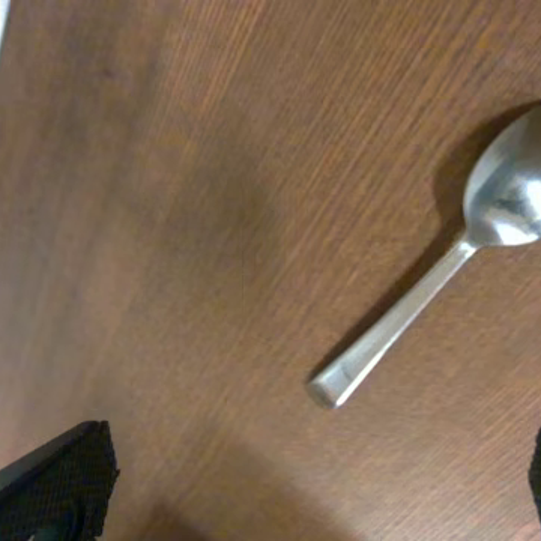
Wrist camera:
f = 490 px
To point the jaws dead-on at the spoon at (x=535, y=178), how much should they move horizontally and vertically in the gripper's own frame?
right by 8.2 centimeters, up by 2.5 centimeters

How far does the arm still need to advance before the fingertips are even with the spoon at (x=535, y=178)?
about 11.2 centimeters

